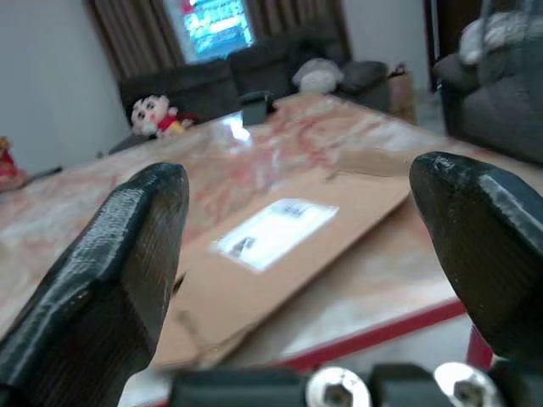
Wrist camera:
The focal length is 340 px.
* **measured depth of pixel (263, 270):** 26.7 cm
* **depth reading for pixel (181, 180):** 9.2 cm
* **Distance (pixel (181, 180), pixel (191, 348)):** 16.5 cm
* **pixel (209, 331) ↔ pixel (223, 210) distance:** 20.7 cm
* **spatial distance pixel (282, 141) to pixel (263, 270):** 38.0 cm
